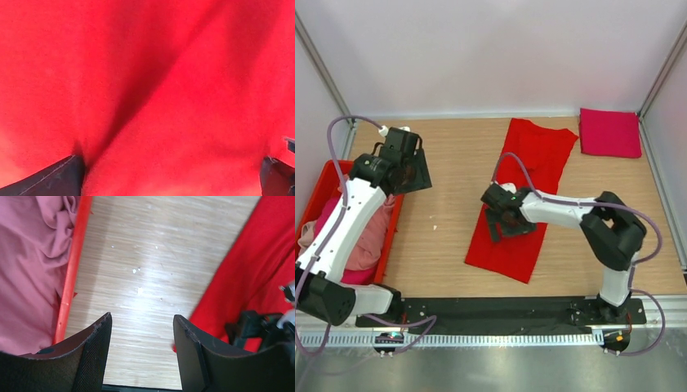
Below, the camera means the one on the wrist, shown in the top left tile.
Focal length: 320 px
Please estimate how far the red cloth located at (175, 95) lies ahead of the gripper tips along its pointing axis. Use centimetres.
The fingertips would draw even with the red cloth located at (175, 95) after a forward move of 1.3 centimetres.

